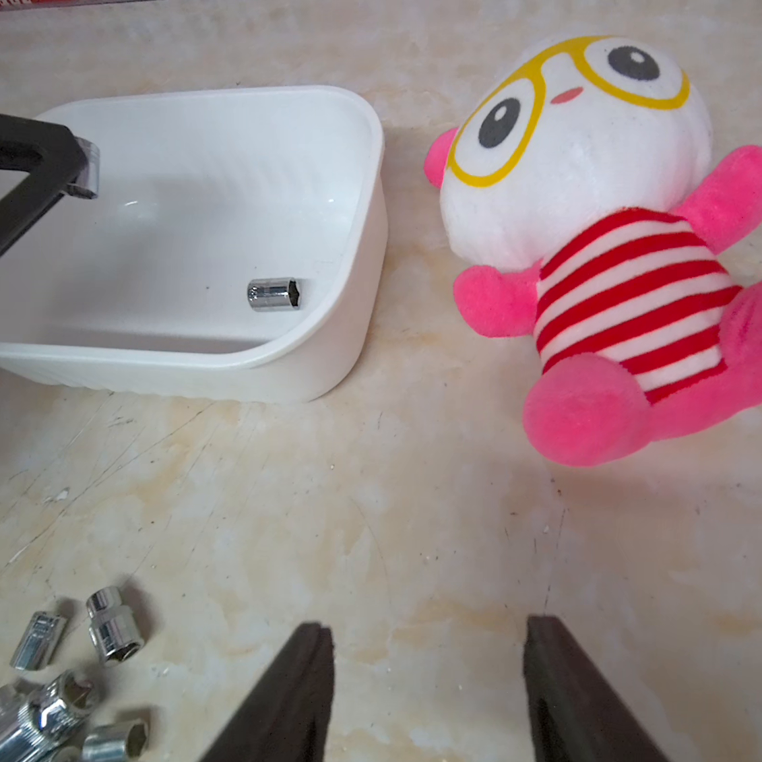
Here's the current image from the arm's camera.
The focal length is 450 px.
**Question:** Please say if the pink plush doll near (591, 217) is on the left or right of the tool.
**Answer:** I'd say right.

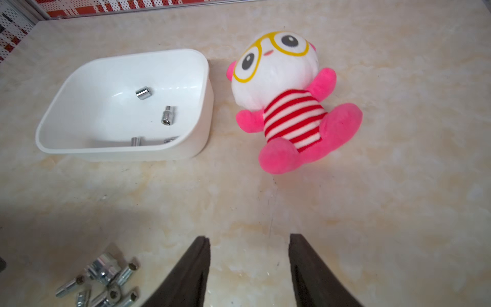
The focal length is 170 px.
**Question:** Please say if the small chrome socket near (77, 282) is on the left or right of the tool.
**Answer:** I'd say left.

